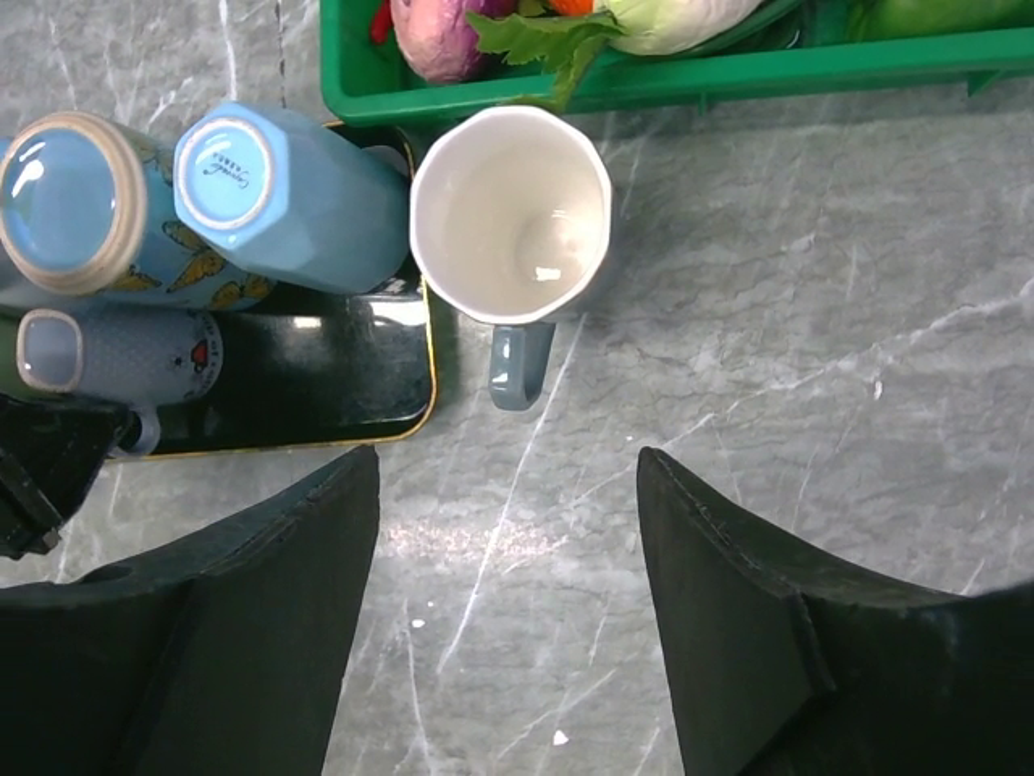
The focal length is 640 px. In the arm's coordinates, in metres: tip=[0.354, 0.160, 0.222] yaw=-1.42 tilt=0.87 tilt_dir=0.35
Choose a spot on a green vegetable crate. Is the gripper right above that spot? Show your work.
Green vegetable crate: pixel (798, 55)
Where the gripper would land: (614, 407)
Offset right in the image ≈ 0.085 m
Offset up in the image ≈ 0.153 m
Image right, in the arm's axes = (cos(yaw), sin(yaw)) = (cos(-1.42), sin(-1.42)) = (0.150, -0.989)
Image up, in the arm's axes = (-sin(yaw), cos(yaw)) = (0.989, 0.150)
Move = offset right × image right + offset up × image up = 0.085 × (0.150, -0.989) + 0.153 × (0.989, 0.150) = (0.164, -0.061) m
Target = tip + move = (0.354, 0.160) + (0.164, -0.061) = (0.518, 0.099) m
Length of the move = √(0.164² + (-0.061)²) = 0.175 m
Lined up (within 0.02 m)? 0.175 ≥ 0.02, so no
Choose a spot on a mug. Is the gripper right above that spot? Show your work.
Mug: pixel (91, 225)
Where the gripper would land: (614, 407)
Offset right in the image ≈ -0.218 m
Offset up in the image ≈ 0.087 m
Image right, in the arm's axes = (cos(yaw), sin(yaw)) = (cos(-1.42), sin(-1.42)) = (0.150, -0.989)
Image up, in the arm's axes = (-sin(yaw), cos(yaw)) = (0.989, 0.150)
Move = offset right × image right + offset up × image up = -0.218 × (0.150, -0.989) + 0.087 × (0.989, 0.150) = (0.053, 0.229) m
Target = tip + move = (0.354, 0.160) + (0.053, 0.229) = (0.407, 0.389) m
Length of the move = √(0.053² + 0.229²) = 0.235 m
Lined up (within 0.02 m)? 0.235 ≥ 0.02, so no
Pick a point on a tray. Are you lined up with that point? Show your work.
Tray: pixel (320, 367)
Where the gripper would land: (614, 407)
Offset right in the image ≈ -0.179 m
Offset up in the image ≈ 0.023 m
Image right, in the arm's axes = (cos(yaw), sin(yaw)) = (cos(-1.42), sin(-1.42)) = (0.150, -0.989)
Image up, in the arm's axes = (-sin(yaw), cos(yaw)) = (0.989, 0.150)
Move = offset right × image right + offset up × image up = -0.179 × (0.150, -0.989) + 0.023 × (0.989, 0.150) = (-0.004, 0.180) m
Target = tip + move = (0.354, 0.160) + (-0.004, 0.180) = (0.350, 0.340) m
Length of the move = √((-0.004)² + 0.180²) = 0.180 m
Lined up (within 0.02 m)? 0.180 ≥ 0.02, so no
